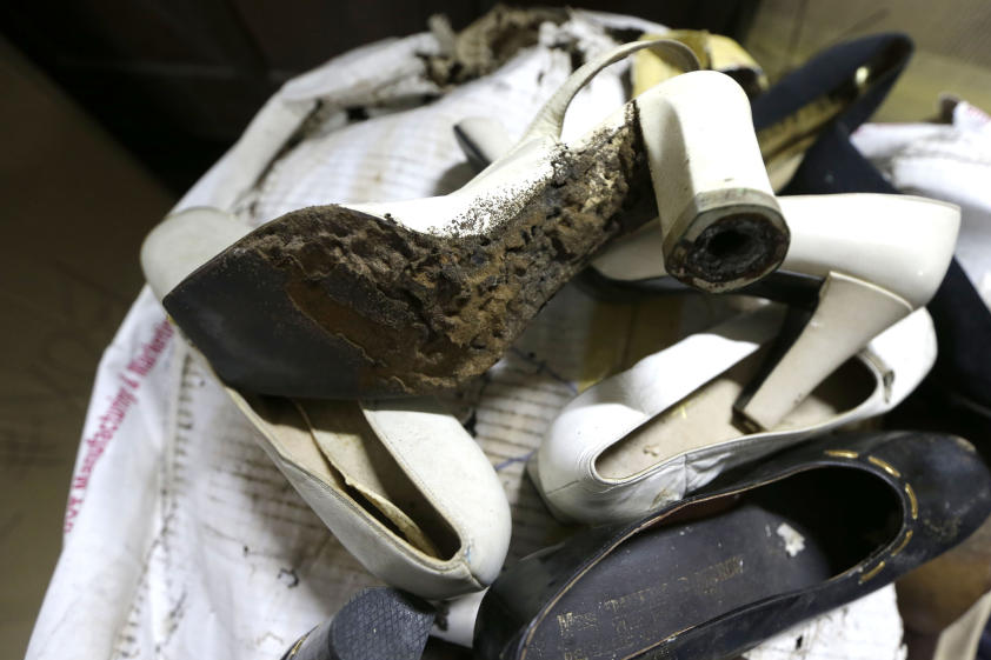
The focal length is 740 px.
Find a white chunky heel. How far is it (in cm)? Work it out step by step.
Pixel: (856, 284)
Edges: (752, 422), (917, 197)
Apparent size = √((917 - 752)² + (422 - 197)²) = 279 px
Real size ≈ 10.6 cm
Depth = focal length · real size / apparent size = 740 · 10.6 / 279 = 28.1 cm
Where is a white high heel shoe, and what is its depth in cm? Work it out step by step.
Pixel: (484, 248)
Edges: (201, 347), (757, 150)
Apparent size = √((757 - 201)² + (347 - 150)²) = 590 px
Real size ≈ 20.1 cm
Depth = focal length · real size / apparent size = 740 · 20.1 / 590 = 25.2 cm
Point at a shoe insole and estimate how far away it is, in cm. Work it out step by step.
Pixel: (710, 570)
Edges: (526, 654), (890, 488)
Apparent size = √((890 - 526)² + (654 - 488)²) = 400 px
Real size ≈ 17.3 cm
Depth = focal length · real size / apparent size = 740 · 17.3 / 400 = 32.0 cm
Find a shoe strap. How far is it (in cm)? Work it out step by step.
Pixel: (591, 70)
Edges: (520, 140), (678, 41)
Apparent size = √((678 - 520)² + (140 - 41)²) = 186 px
Real size ≈ 6.7 cm
Depth = focal length · real size / apparent size = 740 · 6.7 / 186 = 26.7 cm
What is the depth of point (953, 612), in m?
0.37
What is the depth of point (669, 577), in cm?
31.0
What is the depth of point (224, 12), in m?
0.43
